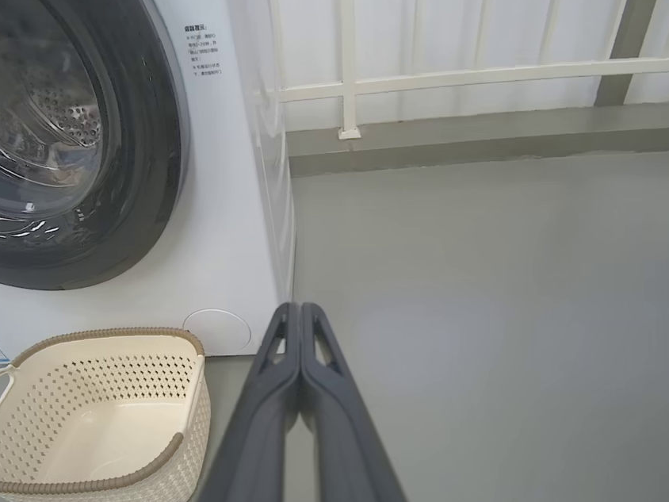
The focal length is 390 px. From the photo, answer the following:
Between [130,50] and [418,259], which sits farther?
[418,259]

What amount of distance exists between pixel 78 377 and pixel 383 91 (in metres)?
1.031

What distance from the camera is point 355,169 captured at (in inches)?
45.39

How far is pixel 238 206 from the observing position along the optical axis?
0.451 m

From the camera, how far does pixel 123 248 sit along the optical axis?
422 mm

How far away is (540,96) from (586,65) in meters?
0.158

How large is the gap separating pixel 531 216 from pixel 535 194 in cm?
10.3

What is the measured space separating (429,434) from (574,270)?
17.47 inches

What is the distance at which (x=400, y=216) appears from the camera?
37.08 inches

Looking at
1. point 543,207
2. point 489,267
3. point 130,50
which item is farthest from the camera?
point 543,207

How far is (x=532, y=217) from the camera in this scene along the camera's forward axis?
2.965 ft

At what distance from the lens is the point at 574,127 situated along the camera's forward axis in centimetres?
114.3

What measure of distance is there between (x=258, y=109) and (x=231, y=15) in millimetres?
121

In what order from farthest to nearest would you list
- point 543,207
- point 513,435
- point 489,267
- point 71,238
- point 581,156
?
point 581,156 > point 543,207 > point 489,267 > point 513,435 > point 71,238

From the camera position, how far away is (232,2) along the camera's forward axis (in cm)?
34.1

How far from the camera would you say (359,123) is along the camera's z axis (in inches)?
50.14

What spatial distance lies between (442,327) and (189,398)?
415 mm

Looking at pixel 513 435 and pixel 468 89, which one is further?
pixel 468 89

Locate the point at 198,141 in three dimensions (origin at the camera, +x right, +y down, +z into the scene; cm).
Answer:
(-14.6, -11.7, 40.4)

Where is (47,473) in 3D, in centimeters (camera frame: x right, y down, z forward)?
(-37.9, 29.6, 46.3)

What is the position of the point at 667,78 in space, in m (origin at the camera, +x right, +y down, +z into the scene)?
(0.927, -0.480, 1.160)

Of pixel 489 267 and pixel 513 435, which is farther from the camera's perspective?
pixel 489 267

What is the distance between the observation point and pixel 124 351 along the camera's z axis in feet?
1.686
